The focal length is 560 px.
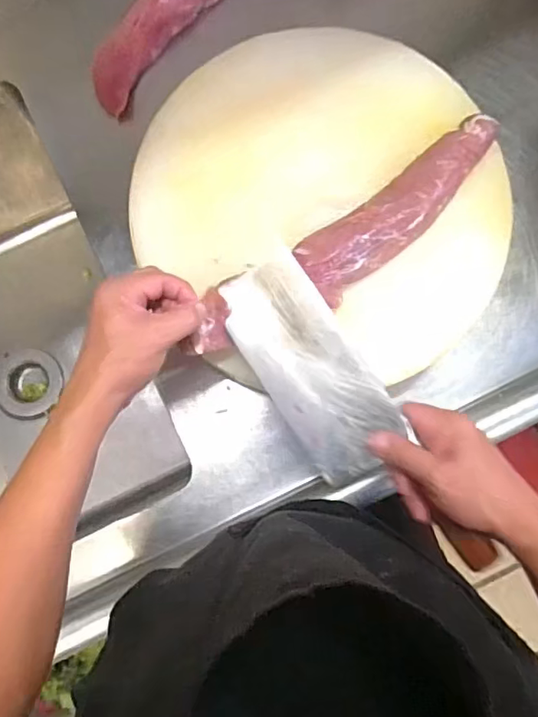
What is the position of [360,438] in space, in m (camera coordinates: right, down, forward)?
(0.076, 0.066, 0.460)

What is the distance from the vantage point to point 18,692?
32.7 centimetres

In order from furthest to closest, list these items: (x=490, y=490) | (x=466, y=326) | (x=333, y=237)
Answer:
1. (x=466, y=326)
2. (x=333, y=237)
3. (x=490, y=490)

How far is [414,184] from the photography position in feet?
1.67

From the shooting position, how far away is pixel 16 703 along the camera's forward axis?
0.33 meters

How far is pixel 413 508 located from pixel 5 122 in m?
0.69

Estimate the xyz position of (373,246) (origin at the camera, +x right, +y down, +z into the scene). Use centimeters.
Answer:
(9.5, -10.2, 50.3)

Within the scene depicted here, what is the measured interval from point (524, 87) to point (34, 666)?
70.1cm

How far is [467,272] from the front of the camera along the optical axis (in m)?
0.55

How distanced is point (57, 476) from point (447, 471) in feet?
0.92

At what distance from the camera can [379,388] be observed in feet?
1.50

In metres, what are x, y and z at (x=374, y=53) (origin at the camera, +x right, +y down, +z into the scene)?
(0.099, -0.286, 0.520)

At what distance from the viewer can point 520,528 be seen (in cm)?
39.6

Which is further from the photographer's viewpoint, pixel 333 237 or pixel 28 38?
pixel 28 38

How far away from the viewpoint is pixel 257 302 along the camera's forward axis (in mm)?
473

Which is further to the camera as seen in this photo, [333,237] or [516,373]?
[516,373]

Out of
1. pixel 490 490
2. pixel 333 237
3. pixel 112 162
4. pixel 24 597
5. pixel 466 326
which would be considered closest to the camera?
pixel 24 597

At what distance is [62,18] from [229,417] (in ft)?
1.70

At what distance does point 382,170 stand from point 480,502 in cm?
32.3

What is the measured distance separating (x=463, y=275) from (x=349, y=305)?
12.4cm

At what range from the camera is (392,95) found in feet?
1.71

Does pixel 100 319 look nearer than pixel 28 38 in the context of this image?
Yes

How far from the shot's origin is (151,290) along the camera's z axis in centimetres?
44.1
